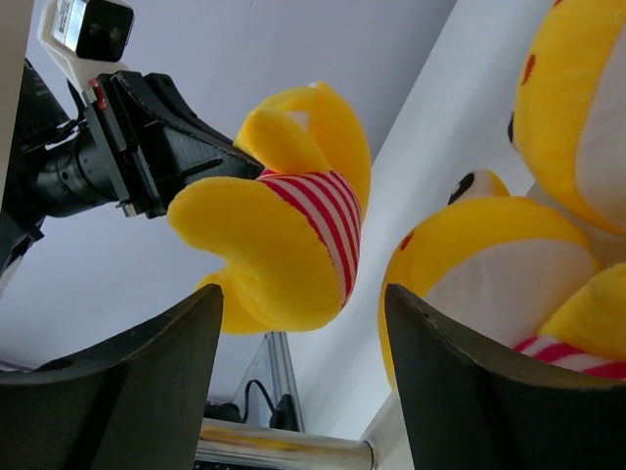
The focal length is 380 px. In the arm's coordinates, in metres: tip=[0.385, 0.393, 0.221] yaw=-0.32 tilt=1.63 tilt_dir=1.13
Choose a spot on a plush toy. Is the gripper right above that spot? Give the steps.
Plush toy: pixel (284, 229)
Going straight down, the gripper lands at: (613, 399)
Offset right in the picture ≈ 0.006 m (measured in the arm's xy plane; from this camera angle, the point appears left of the landing spot)
Offset up in the picture ≈ 0.023 m
Picture right, in the arm's axes = (cos(yaw), sin(yaw)) = (cos(-0.32), sin(-0.32)) = (0.949, -0.315)
Picture up, in the arm's axes = (-sin(yaw), cos(yaw)) = (0.315, 0.949)
Move = offset right * picture right + offset up * picture up = 0.006 * (0.949, -0.315) + 0.023 * (0.315, 0.949) = (0.013, 0.020) m
Target = tip + move = (0.385, 0.393) + (0.013, 0.020) = (0.398, 0.413) m
Length of the move = sqrt(0.013^2 + 0.020^2) = 0.024 m
Lined up (within 0.02 m)? 0.024 >= 0.02, so no
